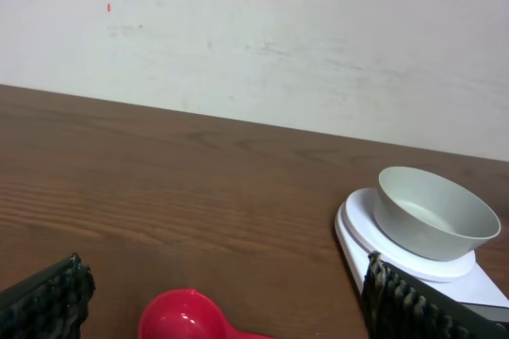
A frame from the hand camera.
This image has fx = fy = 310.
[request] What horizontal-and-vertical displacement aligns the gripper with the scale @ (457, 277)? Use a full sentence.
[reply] Pointing the fingers straight at the scale calls for a shift of 0.230 m right and 0.161 m down.
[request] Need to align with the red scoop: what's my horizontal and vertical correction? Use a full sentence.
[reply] The in-plane displacement between the gripper axis and the red scoop amounts to 0.036 m left and 0.133 m down.
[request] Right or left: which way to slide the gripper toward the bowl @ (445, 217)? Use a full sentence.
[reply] In this image, the bowl sits on the gripper's right.
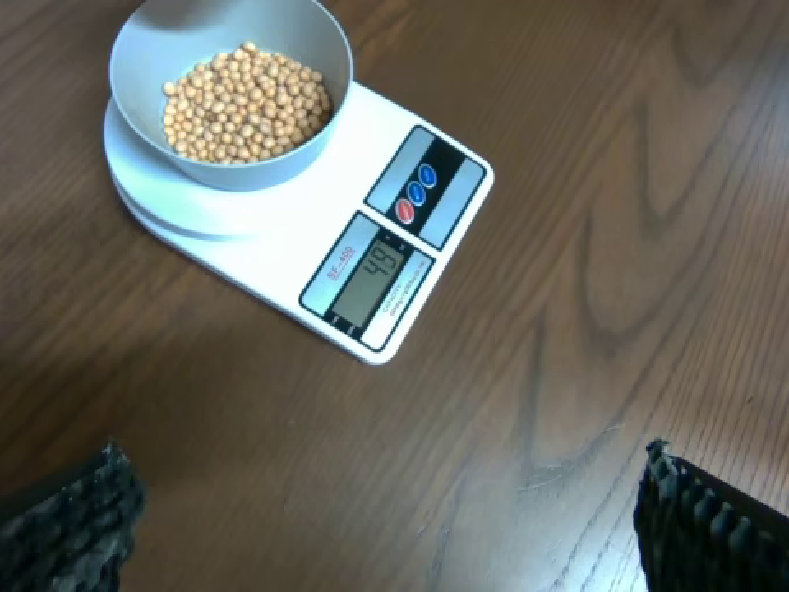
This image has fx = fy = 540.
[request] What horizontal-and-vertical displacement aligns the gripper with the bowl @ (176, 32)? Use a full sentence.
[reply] Pointing the fingers straight at the bowl calls for a shift of 0.120 m left and 0.074 m up.
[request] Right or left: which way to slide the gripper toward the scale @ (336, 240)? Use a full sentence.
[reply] In this image, the scale sits on the gripper's left.
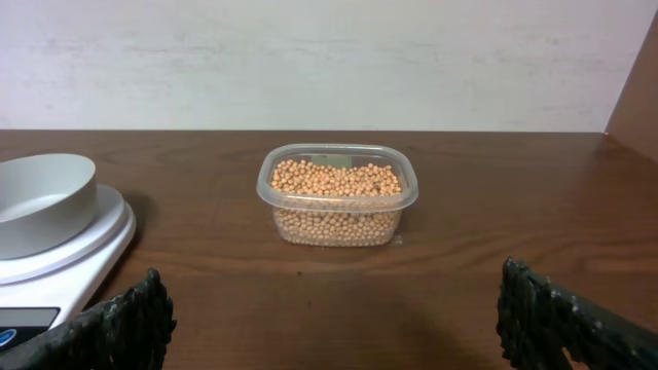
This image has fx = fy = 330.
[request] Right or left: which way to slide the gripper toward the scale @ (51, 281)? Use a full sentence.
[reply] In this image, the scale sits on the gripper's left.
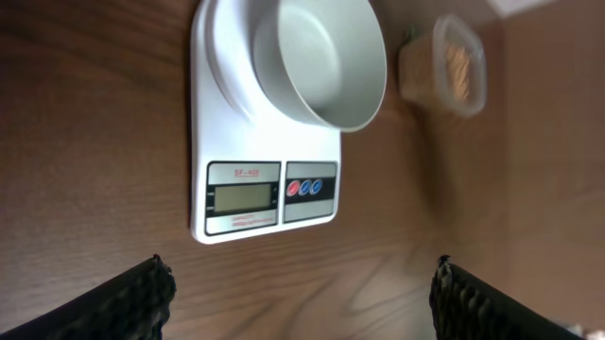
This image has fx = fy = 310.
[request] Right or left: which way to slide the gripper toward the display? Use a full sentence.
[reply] In this image, the display sits on the gripper's left.
